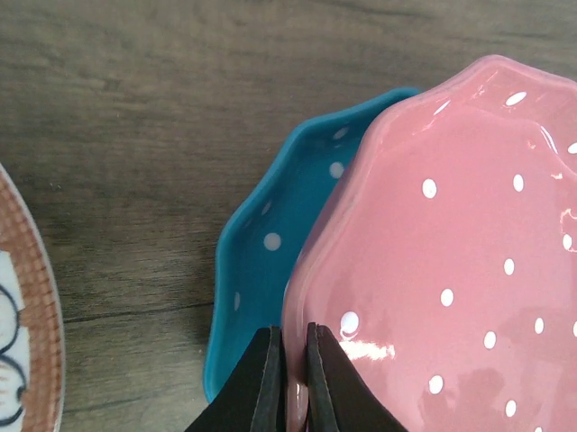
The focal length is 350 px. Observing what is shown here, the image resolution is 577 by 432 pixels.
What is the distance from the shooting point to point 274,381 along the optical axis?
0.220ft

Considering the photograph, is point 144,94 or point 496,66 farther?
point 144,94

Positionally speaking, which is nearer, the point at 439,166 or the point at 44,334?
the point at 44,334

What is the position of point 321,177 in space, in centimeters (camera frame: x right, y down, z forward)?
(1.2, -1.8, 15.0)

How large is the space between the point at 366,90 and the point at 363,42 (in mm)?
24

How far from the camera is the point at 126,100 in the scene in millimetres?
134

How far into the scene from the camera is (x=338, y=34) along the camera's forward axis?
0.170 meters

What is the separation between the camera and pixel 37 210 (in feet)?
0.399

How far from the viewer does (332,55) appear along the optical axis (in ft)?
0.551

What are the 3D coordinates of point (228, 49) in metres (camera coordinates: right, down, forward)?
(-0.027, -0.072, 0.149)

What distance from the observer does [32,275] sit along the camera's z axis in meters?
0.093

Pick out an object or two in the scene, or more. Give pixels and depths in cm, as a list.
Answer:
- brown-rimmed petal-patterned plate (27, 307): 9.4 cm
- teal white-dotted plate (261, 260): 13.9 cm
- red-pink white-dotted plate (452, 260): 12.7 cm

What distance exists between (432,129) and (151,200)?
106mm

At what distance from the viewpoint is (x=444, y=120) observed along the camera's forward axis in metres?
0.123

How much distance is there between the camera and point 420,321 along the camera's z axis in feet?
0.395

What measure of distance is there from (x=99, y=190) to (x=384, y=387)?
122 millimetres

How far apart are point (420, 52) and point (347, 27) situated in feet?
0.149

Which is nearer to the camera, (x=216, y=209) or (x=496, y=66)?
(x=496, y=66)
